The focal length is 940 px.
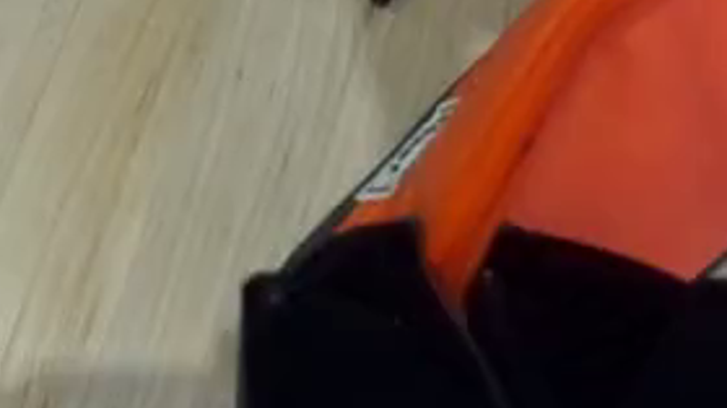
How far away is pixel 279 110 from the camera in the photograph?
0.29 m

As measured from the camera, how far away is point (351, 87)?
11.78 inches

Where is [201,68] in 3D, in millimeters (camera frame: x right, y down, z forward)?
(-52, -43, 296)

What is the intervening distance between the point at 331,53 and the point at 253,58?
2.5 centimetres

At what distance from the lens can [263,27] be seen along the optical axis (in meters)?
0.30

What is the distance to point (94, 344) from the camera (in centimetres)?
26.8

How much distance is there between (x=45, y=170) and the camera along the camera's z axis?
0.28 metres

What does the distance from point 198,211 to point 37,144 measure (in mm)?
55

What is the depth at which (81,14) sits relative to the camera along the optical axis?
0.30 metres

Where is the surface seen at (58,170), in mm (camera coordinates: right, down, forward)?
(-94, -10, 281)

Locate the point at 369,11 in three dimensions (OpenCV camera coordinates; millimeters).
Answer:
(2, -62, 308)

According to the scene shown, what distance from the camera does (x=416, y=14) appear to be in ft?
1.01

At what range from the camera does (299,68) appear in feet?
0.98

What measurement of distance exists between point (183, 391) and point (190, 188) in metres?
0.06

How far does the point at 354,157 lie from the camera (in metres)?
0.29

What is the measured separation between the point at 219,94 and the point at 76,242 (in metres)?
0.06
